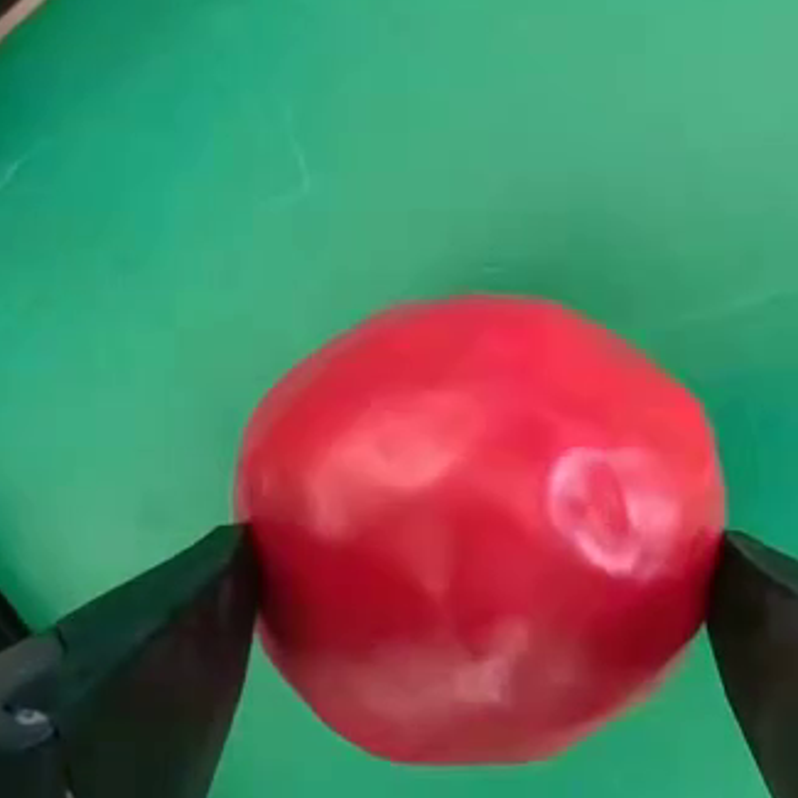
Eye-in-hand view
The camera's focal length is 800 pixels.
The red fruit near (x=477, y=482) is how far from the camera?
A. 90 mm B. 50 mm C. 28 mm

A

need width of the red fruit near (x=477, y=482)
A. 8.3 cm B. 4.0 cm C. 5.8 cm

C

